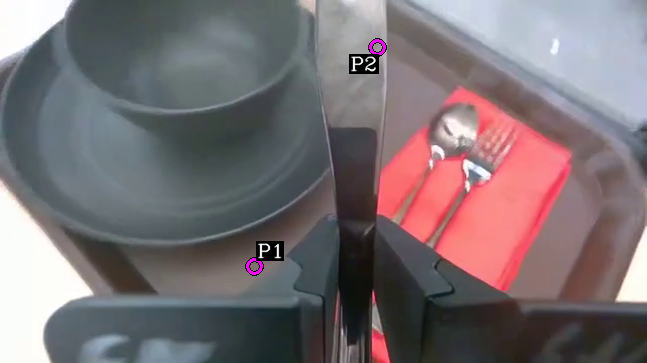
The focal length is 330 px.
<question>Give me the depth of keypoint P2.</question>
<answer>7.4 centimeters</answer>
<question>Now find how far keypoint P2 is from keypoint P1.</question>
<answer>18.5 centimeters</answer>
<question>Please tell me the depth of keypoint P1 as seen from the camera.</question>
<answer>22.5 centimeters</answer>
